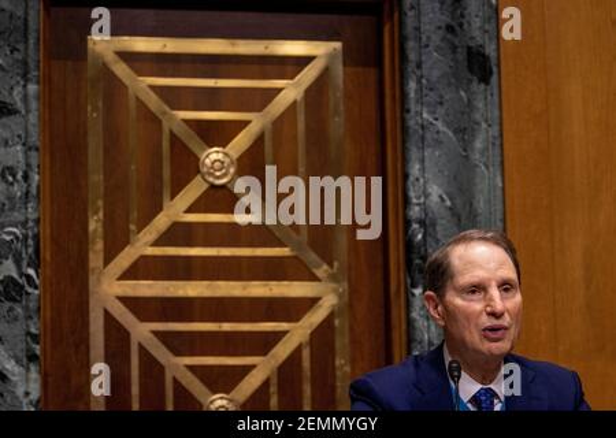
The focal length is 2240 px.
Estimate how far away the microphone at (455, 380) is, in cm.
425.4
